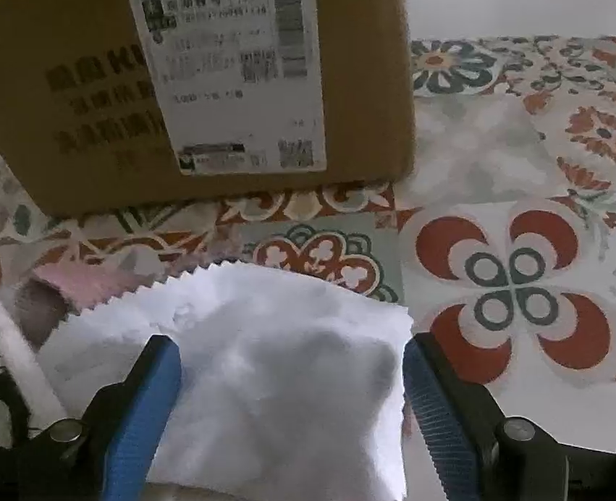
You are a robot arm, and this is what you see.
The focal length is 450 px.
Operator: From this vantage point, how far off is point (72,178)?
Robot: Approximately 0.225 meters
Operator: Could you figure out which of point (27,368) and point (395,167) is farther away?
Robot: Point (395,167)
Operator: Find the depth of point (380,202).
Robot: Approximately 0.216 meters
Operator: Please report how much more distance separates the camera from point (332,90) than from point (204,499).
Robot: Approximately 0.042 meters
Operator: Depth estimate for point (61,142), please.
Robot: Approximately 0.204 meters
